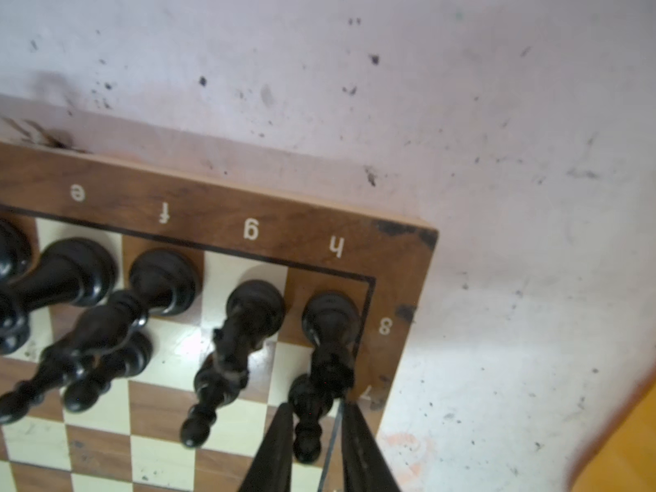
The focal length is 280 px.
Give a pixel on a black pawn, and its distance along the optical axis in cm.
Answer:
(305, 429), 7.4 cm

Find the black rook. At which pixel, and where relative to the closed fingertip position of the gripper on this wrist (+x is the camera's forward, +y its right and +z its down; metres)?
(329, 315), offset (-0.014, 0.005, -0.036)

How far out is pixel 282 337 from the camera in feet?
0.30

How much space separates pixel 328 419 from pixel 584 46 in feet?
0.44

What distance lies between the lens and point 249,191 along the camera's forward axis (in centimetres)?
7.8

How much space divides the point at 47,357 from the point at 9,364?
24 mm

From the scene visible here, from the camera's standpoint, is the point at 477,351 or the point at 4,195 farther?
the point at 477,351

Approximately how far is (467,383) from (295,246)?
0.298 ft

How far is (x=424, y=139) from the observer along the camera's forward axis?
89 mm

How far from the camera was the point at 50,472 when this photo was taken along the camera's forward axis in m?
0.11

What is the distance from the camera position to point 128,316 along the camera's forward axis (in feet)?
0.20

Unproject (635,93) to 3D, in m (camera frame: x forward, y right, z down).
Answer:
(0.086, 0.089, -0.041)

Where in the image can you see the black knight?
[255, 306]

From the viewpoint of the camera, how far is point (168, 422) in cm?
10.0

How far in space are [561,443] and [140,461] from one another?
180 mm

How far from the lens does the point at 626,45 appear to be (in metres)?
0.08

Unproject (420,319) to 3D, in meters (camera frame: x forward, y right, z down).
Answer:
(0.106, 0.035, 0.027)

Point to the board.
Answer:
(194, 204)

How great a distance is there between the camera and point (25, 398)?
0.07 meters

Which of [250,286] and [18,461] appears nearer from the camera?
[250,286]
